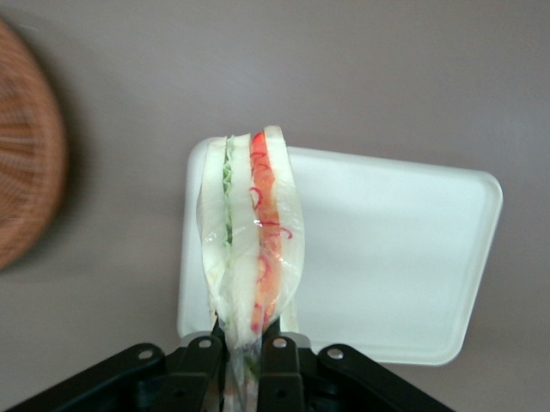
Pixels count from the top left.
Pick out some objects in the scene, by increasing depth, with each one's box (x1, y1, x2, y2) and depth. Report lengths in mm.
brown wicker basket: [0, 21, 66, 270], 345 mm
white tray: [178, 141, 502, 365], 414 mm

